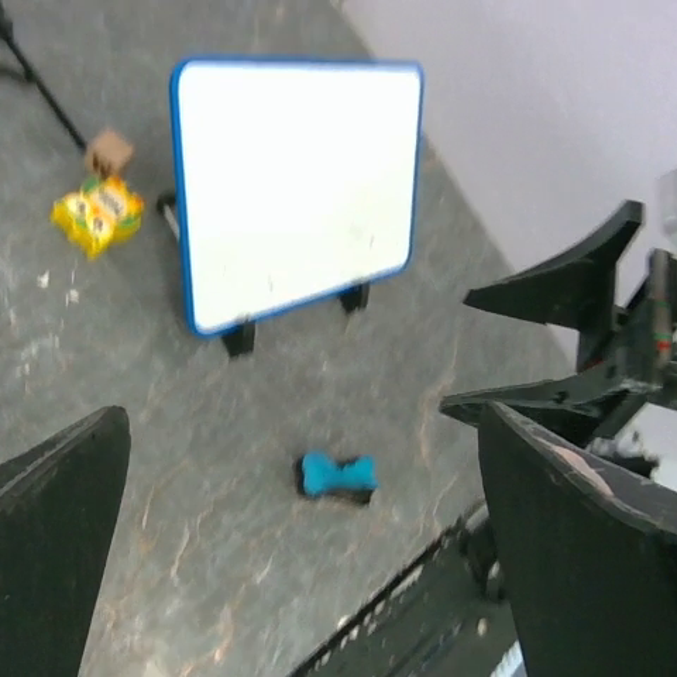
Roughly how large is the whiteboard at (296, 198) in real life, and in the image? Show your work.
Real size ~ 20.6 cm
Opposite edges: (296, 61), (296, 305)
Size in pixels = 305 - 61 = 244 px
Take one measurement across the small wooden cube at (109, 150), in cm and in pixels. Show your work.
Real size ~ 3.9 cm
Opposite edges: (95, 173), (120, 135)
Size in pixels = sqrt((120 - 95)**2 + (173 - 135)**2) = 45 px
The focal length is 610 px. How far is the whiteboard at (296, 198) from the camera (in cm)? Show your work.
Distance from the camera = focal length * real size / size in pixels = 610 * 20.6 / 244 = 51.5 cm
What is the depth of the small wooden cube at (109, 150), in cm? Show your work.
Distance from the camera = focal length * real size / size in pixels = 610 * 3.9 / 45 = 52.9 cm
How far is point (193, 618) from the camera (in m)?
0.424
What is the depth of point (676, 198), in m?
0.279
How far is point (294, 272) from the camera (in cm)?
55.3
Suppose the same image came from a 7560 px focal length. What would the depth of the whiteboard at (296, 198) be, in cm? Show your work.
Distance from the camera = focal length * real size / size in pixels = 7560 * 20.6 / 244 = 638.3 cm
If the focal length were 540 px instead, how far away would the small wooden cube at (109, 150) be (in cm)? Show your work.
Distance from the camera = focal length * real size / size in pixels = 540 * 3.9 / 45 = 46.8 cm
